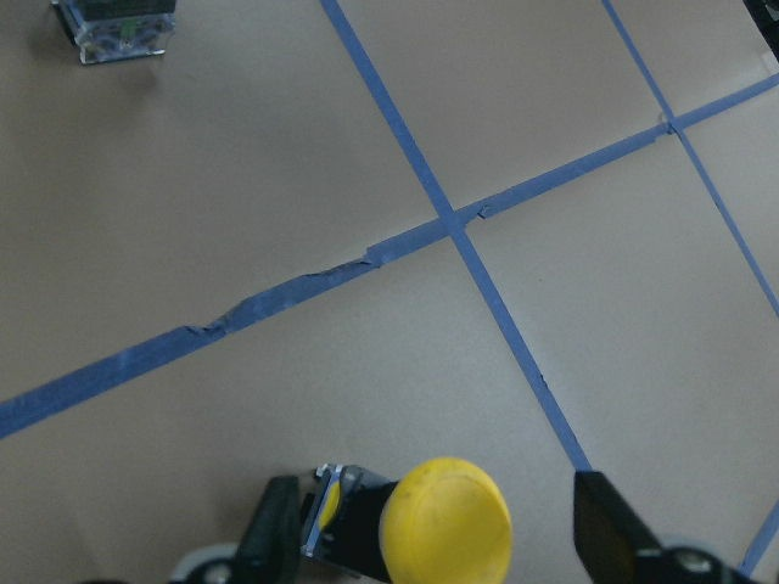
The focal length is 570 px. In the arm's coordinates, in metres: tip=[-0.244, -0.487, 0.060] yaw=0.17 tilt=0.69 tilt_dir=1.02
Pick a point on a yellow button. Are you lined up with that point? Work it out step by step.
Yellow button: at (446, 524)
Going straight down, the gripper lands at: (433, 495)
Offset right in the picture ≈ -0.009 m (measured in the arm's xy plane; from this camera angle, the point appears right of the landing spot)
Offset up in the picture ≈ -0.008 m
Picture right, in the arm's axes = (cos(yaw), sin(yaw)) = (cos(0.17), sin(0.17)) = (0.986, 0.169)
Picture up, in the arm's axes = (-sin(yaw), cos(yaw)) = (-0.169, 0.986)
Move = offset right × picture right + offset up × picture up = -0.009 × (0.986, 0.169) + (-0.008) × (-0.169, 0.986) = (-0.008, -0.009) m
New position = tip + move = (-0.244, -0.487) + (-0.008, -0.009) = (-0.252, -0.496) m
Length of the move = √((-0.008)² + (-0.009)²) = 0.012 m
Lined up (within 0.02 m)? 0.012 < 0.02, so yes
